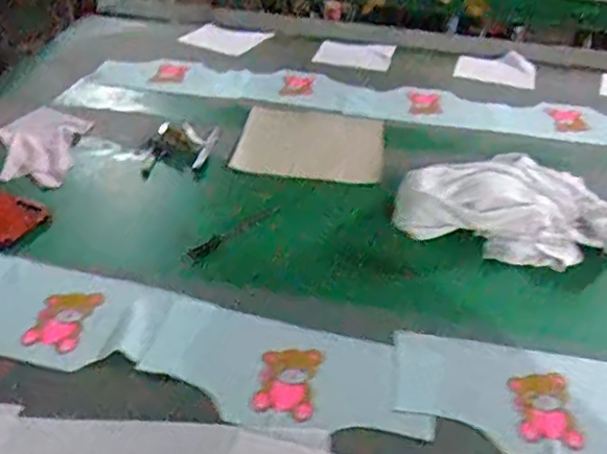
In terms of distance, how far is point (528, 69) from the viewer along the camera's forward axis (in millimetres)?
1222

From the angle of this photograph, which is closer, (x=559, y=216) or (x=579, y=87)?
(x=559, y=216)

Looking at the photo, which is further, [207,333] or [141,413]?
[207,333]

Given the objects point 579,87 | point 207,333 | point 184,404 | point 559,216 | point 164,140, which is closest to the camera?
point 184,404

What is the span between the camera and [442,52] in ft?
4.177

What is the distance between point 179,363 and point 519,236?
1.431ft

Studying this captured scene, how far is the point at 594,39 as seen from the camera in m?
1.842

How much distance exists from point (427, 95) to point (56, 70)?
2.877 ft

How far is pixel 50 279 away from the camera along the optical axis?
0.701 metres

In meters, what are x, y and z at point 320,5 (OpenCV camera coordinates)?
(0.049, -0.657, 1.855)

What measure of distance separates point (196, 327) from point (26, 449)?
19.5cm

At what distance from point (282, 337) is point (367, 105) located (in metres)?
0.503

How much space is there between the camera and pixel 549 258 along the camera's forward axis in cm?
77.0

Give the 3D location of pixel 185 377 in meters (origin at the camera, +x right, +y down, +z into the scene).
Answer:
(-0.115, 0.147, 0.612)

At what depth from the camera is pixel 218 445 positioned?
0.557 meters

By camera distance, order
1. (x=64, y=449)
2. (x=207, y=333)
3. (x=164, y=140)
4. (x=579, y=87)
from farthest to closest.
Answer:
(x=579, y=87) → (x=164, y=140) → (x=207, y=333) → (x=64, y=449)

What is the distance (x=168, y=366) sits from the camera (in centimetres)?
61.5

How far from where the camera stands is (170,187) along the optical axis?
88.2cm

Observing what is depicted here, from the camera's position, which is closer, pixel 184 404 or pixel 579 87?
pixel 184 404

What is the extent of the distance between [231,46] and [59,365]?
0.850 m

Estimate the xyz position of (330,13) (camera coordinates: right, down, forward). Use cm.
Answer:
(7.9, -62.8, 183.3)

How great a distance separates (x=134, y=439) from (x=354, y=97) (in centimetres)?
68.4

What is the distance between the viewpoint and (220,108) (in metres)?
1.034
